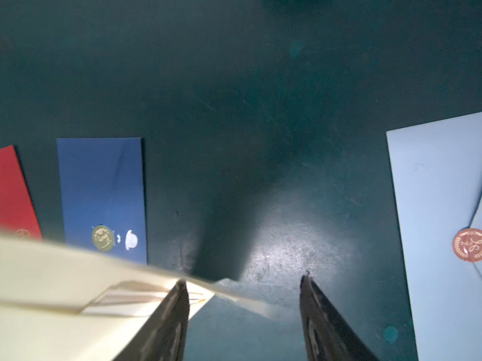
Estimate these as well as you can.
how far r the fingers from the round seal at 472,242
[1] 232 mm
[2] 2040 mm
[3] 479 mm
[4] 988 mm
[1] 232 mm
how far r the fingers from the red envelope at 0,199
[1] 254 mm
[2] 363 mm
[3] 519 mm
[2] 363 mm
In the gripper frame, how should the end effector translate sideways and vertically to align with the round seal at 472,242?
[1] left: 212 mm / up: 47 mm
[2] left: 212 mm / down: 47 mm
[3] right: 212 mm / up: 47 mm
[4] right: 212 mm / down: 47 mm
[4] right: 212 mm / down: 47 mm
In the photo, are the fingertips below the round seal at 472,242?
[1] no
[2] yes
[2] yes
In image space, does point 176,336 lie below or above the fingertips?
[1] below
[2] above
[1] below
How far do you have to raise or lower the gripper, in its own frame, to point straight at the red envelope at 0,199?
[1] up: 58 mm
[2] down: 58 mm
[2] down: 58 mm
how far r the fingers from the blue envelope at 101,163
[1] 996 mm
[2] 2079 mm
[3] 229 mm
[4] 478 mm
[3] 229 mm
